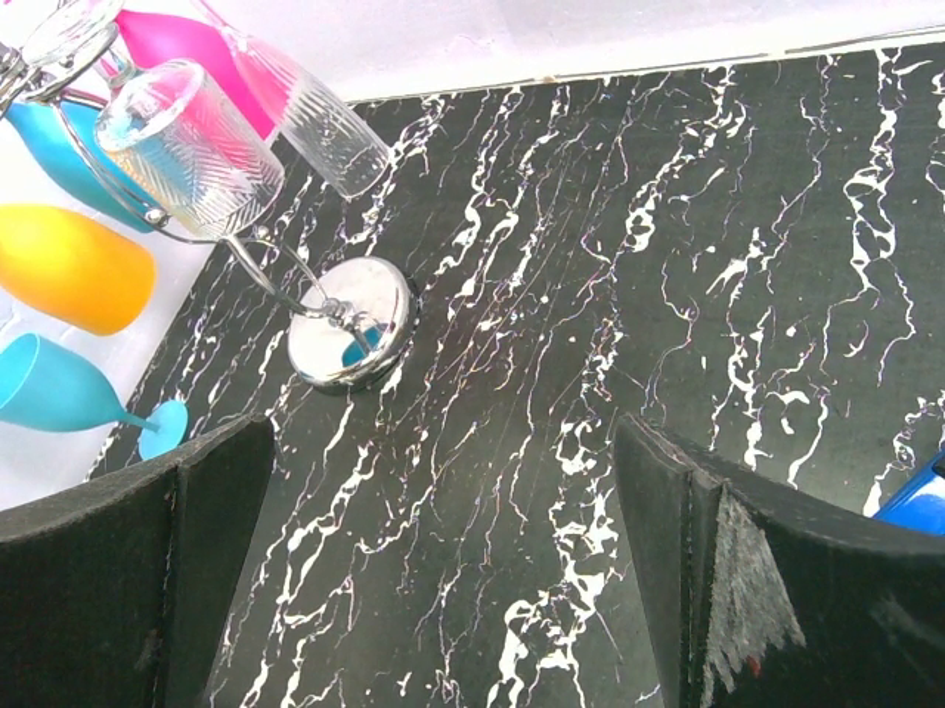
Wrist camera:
Operator: Please estimate how far the round shiny base disc at pixel column 327, row 354 lies ahead of the gripper tips along its pointing axis.
Robot: Approx. 27.6 cm
Operator: Is the round shiny base disc at pixel column 327, row 354 on the left or right of the gripper as seen in the photo?
Robot: Left
